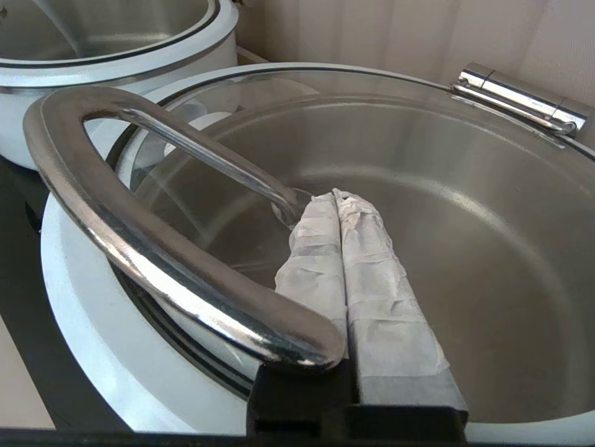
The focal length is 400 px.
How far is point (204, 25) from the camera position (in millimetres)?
447

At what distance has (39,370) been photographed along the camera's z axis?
29.0cm

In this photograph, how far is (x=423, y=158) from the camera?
1.126 ft

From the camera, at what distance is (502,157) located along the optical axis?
1.054 ft

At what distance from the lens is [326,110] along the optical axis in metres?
0.323

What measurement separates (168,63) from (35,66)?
0.379 feet

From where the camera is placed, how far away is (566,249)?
262mm

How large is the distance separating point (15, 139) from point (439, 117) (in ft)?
1.392

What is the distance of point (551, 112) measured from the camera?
31.0 cm

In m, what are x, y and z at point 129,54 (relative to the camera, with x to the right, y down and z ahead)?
(-0.159, -0.160, 0.376)

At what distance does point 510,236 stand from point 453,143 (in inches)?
3.64

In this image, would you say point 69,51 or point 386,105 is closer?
point 386,105

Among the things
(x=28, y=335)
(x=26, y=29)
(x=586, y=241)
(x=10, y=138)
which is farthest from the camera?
(x=26, y=29)

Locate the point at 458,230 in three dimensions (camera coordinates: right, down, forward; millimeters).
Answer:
(136, 6, 329)

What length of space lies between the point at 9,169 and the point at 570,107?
0.570 meters

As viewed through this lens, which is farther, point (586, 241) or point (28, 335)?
point (28, 335)

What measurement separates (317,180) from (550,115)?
0.195m

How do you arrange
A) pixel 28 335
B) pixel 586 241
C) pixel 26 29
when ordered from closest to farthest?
1. pixel 586 241
2. pixel 28 335
3. pixel 26 29

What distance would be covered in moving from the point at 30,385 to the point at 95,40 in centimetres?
49.2

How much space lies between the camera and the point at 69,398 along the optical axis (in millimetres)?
273

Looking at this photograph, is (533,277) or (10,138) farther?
(10,138)

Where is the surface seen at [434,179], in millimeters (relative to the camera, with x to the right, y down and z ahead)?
(121, -38, 345)

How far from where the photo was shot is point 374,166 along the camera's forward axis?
0.351m
